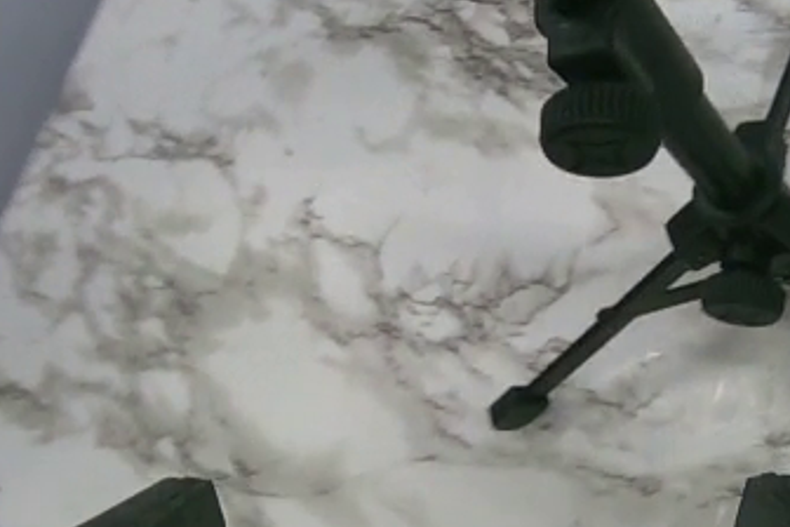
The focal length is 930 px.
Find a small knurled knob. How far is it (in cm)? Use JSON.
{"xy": [600, 125], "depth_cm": 16.2}
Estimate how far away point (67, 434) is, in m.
0.47
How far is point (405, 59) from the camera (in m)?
0.41
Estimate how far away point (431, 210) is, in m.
0.38
